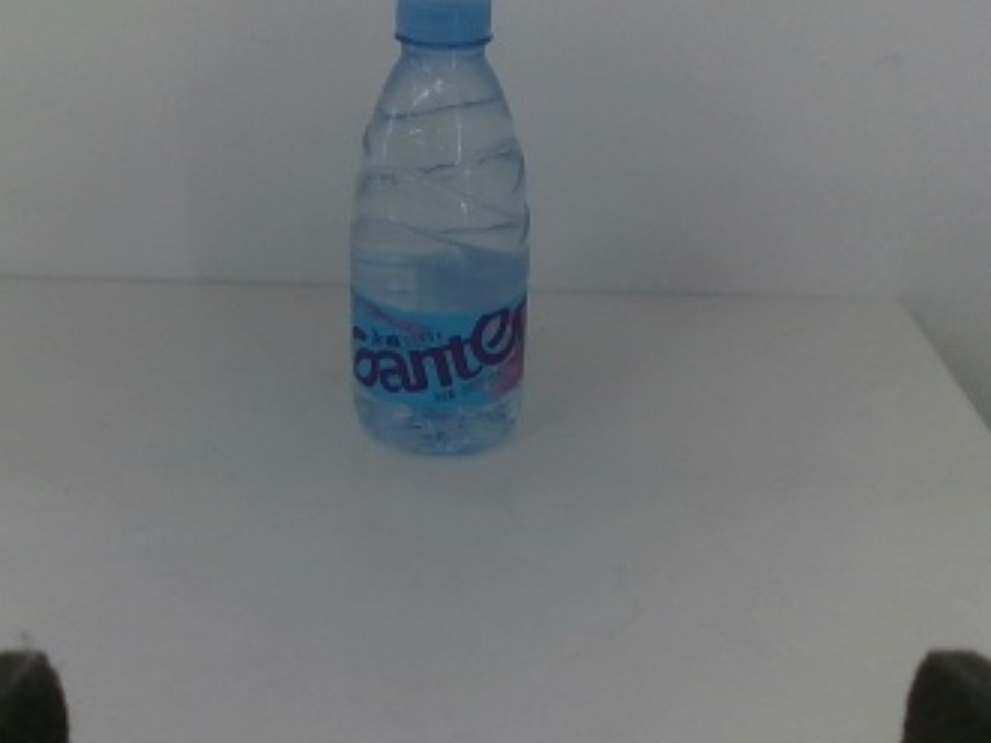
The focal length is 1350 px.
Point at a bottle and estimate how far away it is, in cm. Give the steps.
Position in the image: (444, 217)
Opposite edges: (354, 218), (528, 218)
Span in pixels = 528 - 354 = 174 px
True span ~ 6.3 cm
Depth = focal length * true span / span in pixels = 1350 * 6.3 / 174 = 48.9 cm
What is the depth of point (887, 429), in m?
0.543
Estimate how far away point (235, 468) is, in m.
0.504
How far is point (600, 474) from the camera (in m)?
0.507
